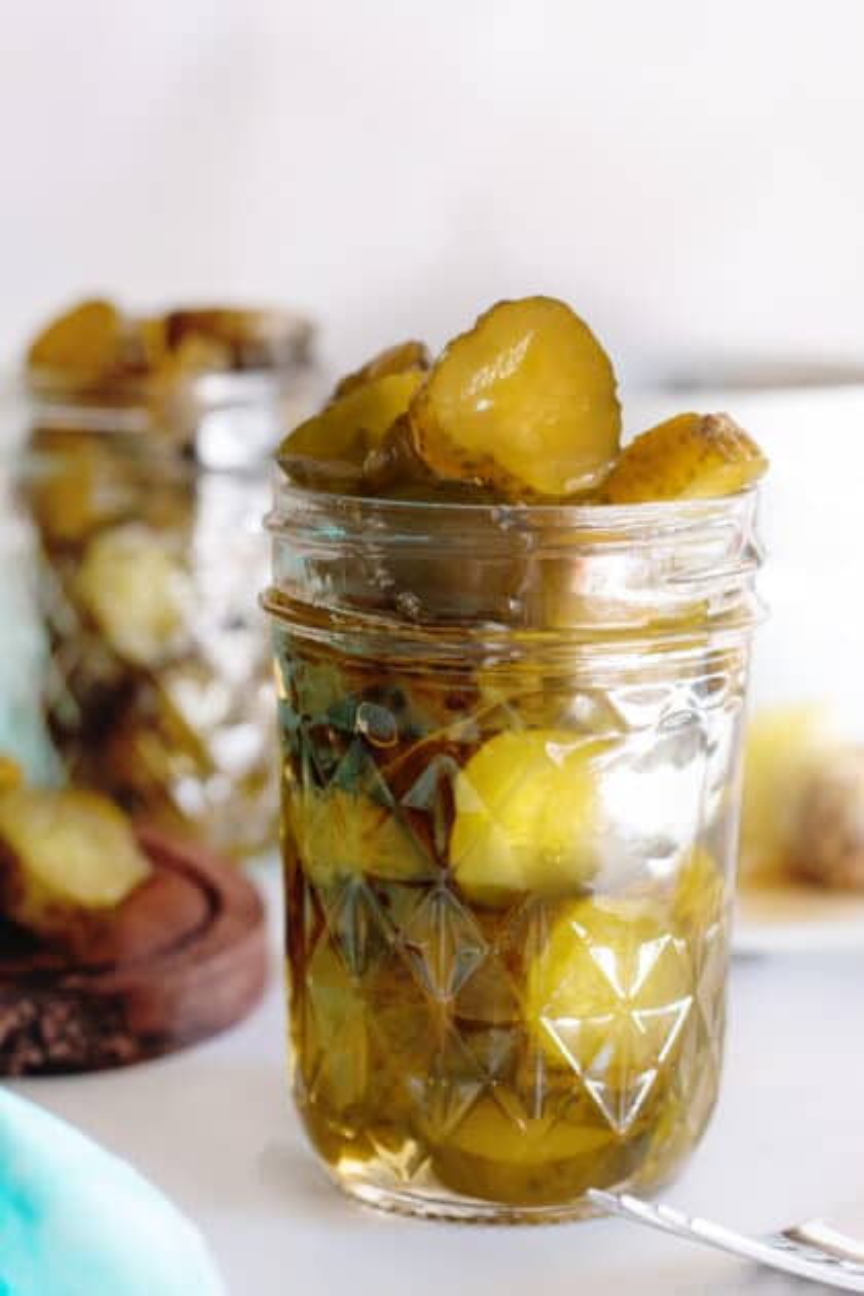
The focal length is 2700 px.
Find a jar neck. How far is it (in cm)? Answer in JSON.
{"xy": [519, 572], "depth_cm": 37.4}
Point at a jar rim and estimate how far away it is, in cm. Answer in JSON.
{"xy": [509, 511], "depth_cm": 37.1}
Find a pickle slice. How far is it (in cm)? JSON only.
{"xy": [521, 404], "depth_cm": 36.7}
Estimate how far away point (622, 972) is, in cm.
39.1
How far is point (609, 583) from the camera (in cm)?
37.7
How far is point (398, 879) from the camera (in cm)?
38.9
